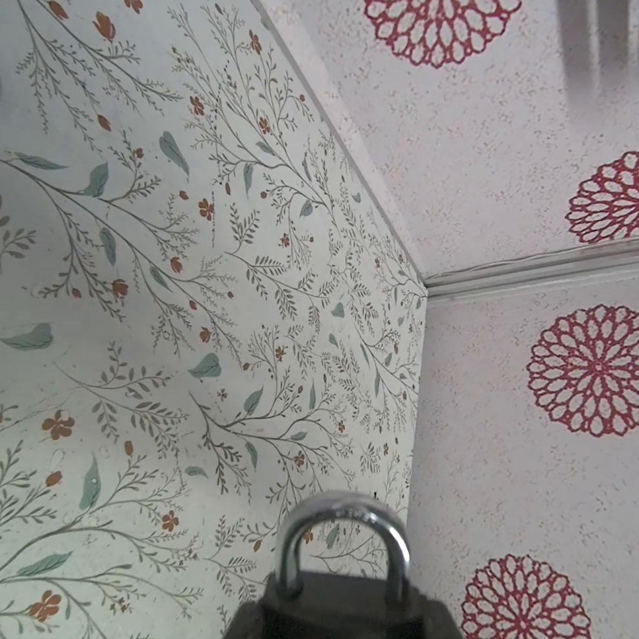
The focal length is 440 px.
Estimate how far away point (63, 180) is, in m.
0.278
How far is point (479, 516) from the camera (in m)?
0.697
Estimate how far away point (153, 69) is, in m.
0.340
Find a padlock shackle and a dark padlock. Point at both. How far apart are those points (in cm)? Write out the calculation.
Padlock shackle: at (323, 507), depth ≈ 8.1 cm
Dark padlock: at (345, 626), depth ≈ 8.0 cm
Difference in the image plane ≈ 2.0 cm
Depth difference = 8.1 − 8.0 = 0.1 cm
Total distance = √(difference in the image plane² + depth difference²) = √(2.0² + 0.1²) = 2.0 cm
